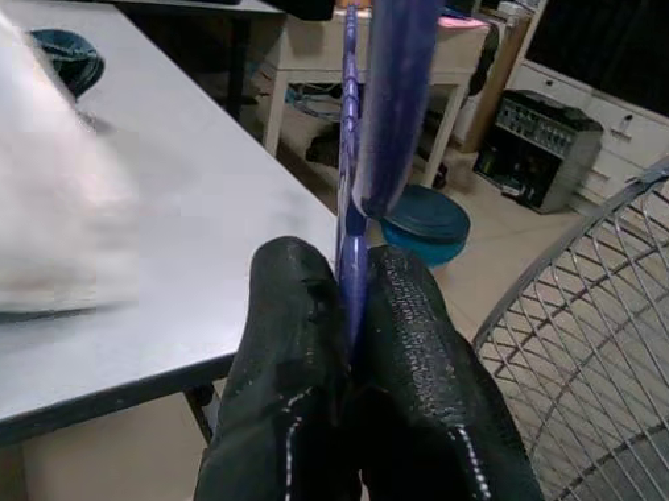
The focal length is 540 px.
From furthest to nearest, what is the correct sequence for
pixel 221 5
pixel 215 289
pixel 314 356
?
pixel 221 5
pixel 215 289
pixel 314 356

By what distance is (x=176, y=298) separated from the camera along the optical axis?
277 mm

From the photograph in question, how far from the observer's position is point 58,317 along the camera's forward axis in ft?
0.804

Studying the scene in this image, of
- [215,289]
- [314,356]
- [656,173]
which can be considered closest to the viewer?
[314,356]

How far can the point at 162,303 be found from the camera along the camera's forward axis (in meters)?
0.270

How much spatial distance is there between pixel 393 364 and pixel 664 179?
0.584ft

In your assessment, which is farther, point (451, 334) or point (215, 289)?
point (215, 289)

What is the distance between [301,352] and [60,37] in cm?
39.6

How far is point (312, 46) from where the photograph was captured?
1.035m

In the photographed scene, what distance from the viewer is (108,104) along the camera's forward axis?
0.479 m

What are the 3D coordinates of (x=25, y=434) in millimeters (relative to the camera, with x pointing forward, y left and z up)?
(208, 123, -73)

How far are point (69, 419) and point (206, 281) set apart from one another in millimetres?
101

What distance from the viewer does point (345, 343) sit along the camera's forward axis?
6.9 cm

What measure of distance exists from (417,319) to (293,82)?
1054mm

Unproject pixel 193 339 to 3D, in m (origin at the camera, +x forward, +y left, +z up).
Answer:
(0.255, 0.068, -0.043)

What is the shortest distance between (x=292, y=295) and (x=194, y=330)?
204 mm

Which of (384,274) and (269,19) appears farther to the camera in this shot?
(269,19)

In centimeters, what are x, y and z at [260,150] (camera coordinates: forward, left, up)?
(46.6, 6.6, 8.9)

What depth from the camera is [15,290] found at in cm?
22.8

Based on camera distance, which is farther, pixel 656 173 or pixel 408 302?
pixel 656 173

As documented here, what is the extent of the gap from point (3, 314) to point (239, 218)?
0.159 m

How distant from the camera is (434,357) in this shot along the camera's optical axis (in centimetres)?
6.5

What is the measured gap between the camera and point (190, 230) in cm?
33.4
